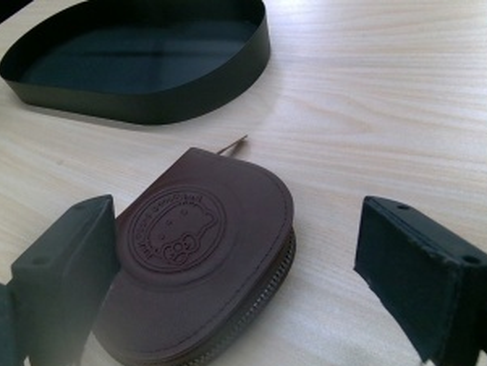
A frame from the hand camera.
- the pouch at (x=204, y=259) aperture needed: 10.5 cm
